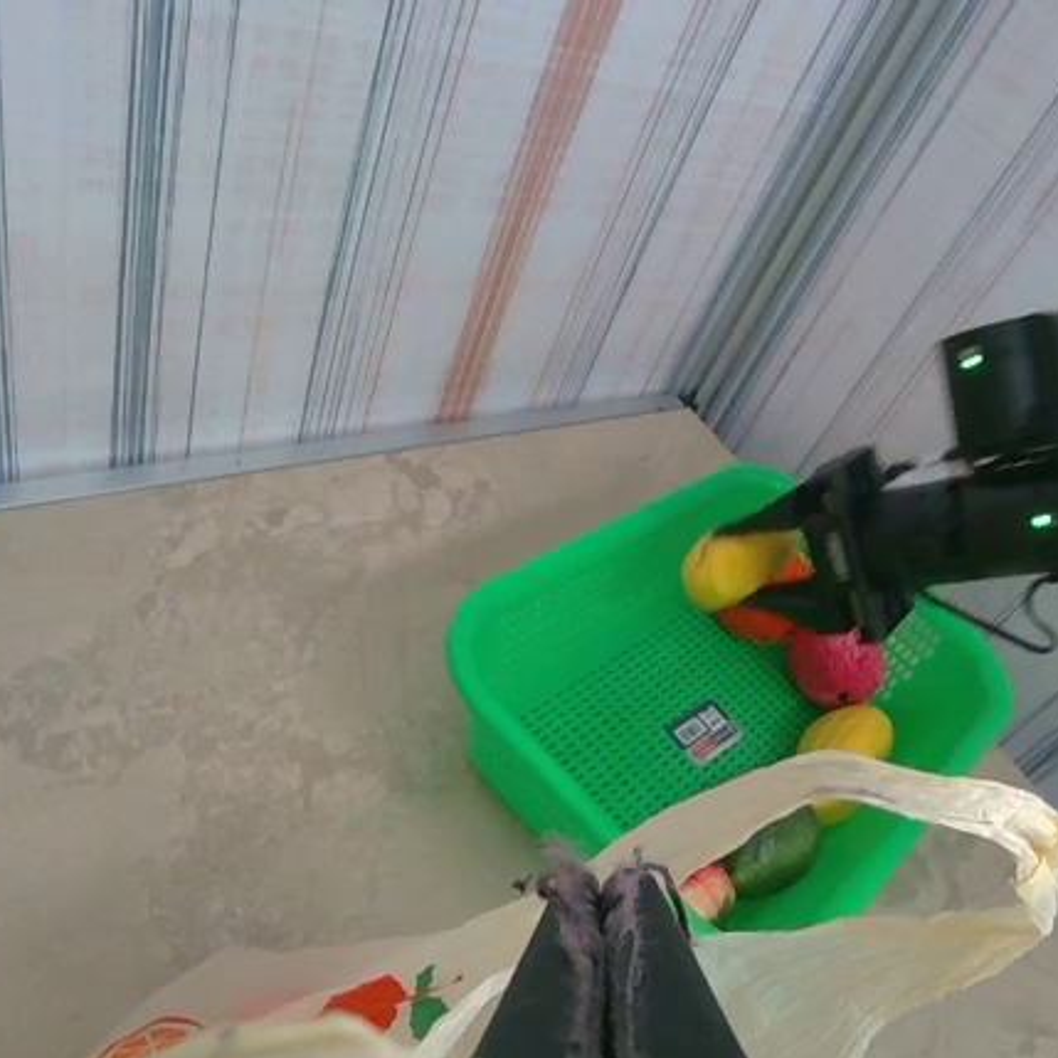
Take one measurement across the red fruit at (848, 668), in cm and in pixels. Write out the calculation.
Actual size ≈ 6.6 cm
Opposite edges: (790, 668), (884, 668)
Size in the image = 884 - 790 = 94 px
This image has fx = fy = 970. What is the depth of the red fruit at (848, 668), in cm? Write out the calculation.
Depth = focal length * actual size / size in the image = 970 * 6.6 / 94 = 68.1 cm
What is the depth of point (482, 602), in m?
0.544
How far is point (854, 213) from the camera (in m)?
0.841
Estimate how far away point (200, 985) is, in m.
0.434
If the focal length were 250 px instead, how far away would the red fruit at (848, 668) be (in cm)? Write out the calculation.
Depth = focal length * actual size / size in the image = 250 * 6.6 / 94 = 17.6 cm
